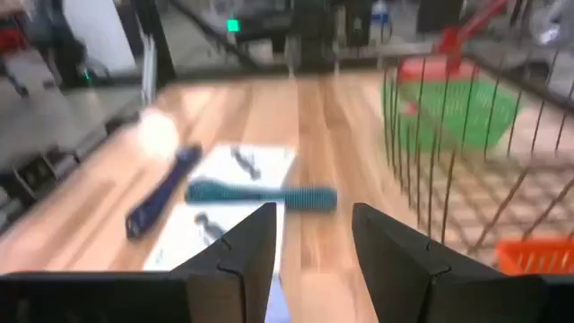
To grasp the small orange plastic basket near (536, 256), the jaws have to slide right.
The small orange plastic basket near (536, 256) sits 176 millimeters from the camera.
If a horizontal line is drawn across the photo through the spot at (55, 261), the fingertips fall above it.
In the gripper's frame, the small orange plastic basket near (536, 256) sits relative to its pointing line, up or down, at 60 millimeters down.
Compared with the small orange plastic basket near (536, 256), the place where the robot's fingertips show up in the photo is higher.
